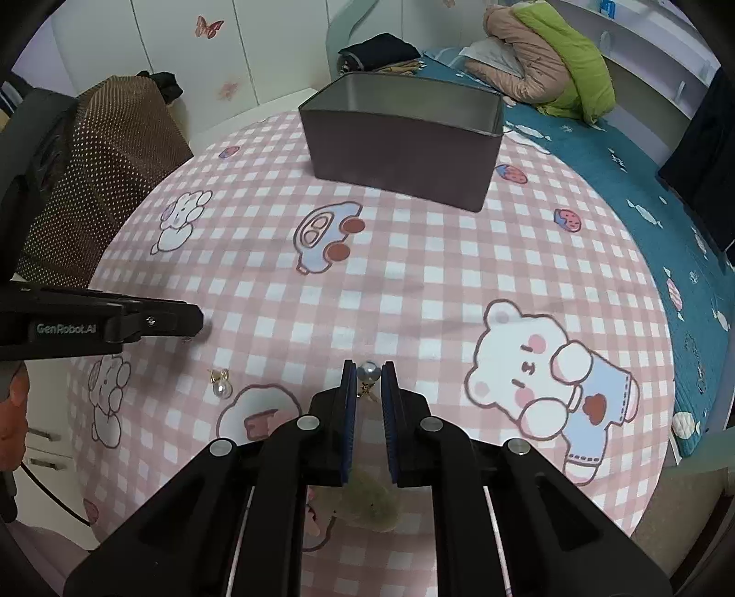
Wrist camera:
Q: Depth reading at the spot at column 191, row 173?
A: roughly 0.257 m
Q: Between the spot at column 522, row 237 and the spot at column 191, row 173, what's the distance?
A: roughly 0.339 m
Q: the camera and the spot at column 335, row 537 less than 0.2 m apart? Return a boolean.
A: true
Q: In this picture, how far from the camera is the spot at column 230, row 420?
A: roughly 0.137 m
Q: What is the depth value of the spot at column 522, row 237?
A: roughly 0.181 m
